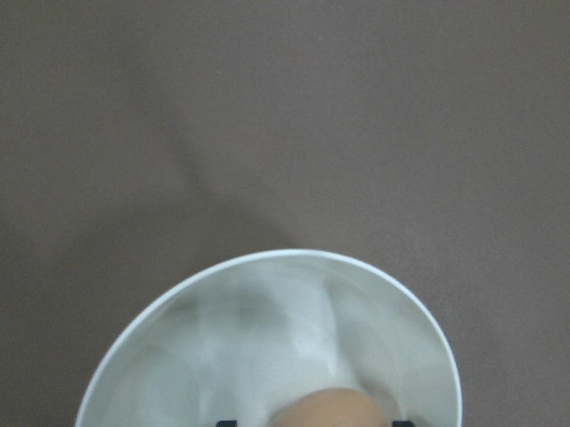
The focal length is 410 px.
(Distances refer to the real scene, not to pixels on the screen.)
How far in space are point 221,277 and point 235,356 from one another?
3.2 centimetres

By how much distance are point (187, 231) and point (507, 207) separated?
0.465 ft

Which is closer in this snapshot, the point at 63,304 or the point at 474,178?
the point at 63,304

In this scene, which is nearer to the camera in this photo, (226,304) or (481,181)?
(226,304)

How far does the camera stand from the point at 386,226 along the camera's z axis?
0.18 metres

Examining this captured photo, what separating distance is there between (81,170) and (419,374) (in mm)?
157

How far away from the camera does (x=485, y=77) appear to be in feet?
0.59

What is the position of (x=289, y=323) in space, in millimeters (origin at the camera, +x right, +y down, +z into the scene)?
(1, 43, 164)

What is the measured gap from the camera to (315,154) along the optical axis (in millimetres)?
166

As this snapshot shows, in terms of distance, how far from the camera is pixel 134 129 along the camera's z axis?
15.0cm

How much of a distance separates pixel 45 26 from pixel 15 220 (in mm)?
68

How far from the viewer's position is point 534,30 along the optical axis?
7.21 inches

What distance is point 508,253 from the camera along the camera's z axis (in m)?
0.19

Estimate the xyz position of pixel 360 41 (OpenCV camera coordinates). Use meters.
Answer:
(0.030, -0.070, 0.166)

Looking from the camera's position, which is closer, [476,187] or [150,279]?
[150,279]

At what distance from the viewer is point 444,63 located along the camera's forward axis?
0.17m

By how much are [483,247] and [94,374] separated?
16.8 cm

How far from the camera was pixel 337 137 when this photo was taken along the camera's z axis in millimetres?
167

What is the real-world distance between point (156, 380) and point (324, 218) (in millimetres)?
89

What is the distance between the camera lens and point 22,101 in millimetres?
141

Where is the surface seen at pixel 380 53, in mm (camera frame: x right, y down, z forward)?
(39, -66, 168)
